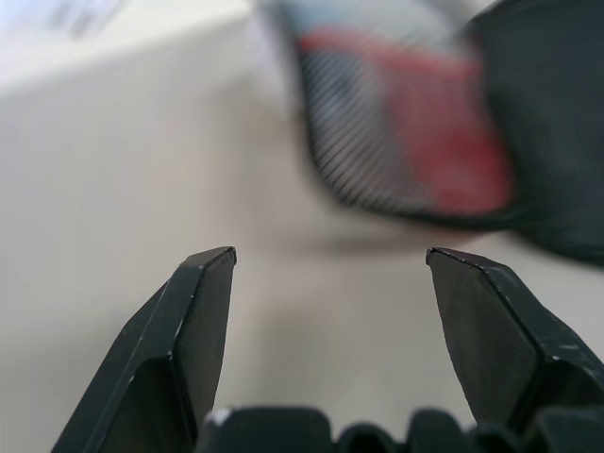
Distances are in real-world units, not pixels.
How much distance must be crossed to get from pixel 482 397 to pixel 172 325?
6.2 centimetres

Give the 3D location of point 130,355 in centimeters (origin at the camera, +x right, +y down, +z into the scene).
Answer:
(-2.8, 2.1, 6.0)

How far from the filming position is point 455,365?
8.6 centimetres

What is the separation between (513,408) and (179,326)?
6.0 centimetres

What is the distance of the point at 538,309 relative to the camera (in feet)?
0.219

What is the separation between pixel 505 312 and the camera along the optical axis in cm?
6.7

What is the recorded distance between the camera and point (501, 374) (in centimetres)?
6.8

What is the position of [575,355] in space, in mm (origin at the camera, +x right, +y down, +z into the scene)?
(44, 21, 59)

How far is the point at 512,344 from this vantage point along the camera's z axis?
0.065 m

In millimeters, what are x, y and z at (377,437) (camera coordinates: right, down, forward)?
(12, 33, 58)

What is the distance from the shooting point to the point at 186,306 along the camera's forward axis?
6.7 centimetres

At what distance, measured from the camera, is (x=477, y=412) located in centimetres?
7.6

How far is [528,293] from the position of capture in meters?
0.070

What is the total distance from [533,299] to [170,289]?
0.224 ft

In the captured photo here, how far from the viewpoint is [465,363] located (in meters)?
0.081
